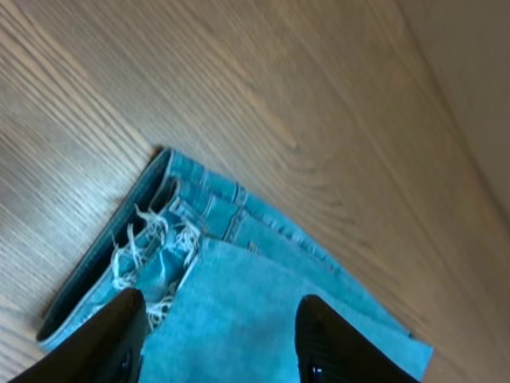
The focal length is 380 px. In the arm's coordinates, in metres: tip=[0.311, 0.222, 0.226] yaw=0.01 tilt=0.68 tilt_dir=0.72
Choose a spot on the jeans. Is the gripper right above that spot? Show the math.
Jeans: at (223, 262)
Going straight down, the gripper lands at: (65, 205)
Offset right in the picture ≈ 0.113 m
Offset up in the picture ≈ -0.047 m
Picture right, in the arm's axes = (cos(yaw), sin(yaw)) = (cos(0.01), sin(0.01)) = (1.000, 0.010)
Picture up, in the arm's axes = (-sin(yaw), cos(yaw)) = (-0.010, 1.000)
Move = offset right × picture right + offset up × picture up = 0.113 × (1.000, 0.010) + (-0.047) × (-0.010, 1.000) = (0.113, -0.046) m
Goal = tip + move = (0.311, 0.222) + (0.113, -0.046) = (0.424, 0.176) m
Distance to move = √(0.113² + (-0.046)²) = 0.122 m
Lined up (within 0.02 m)? 0.122 ≥ 0.02, so no
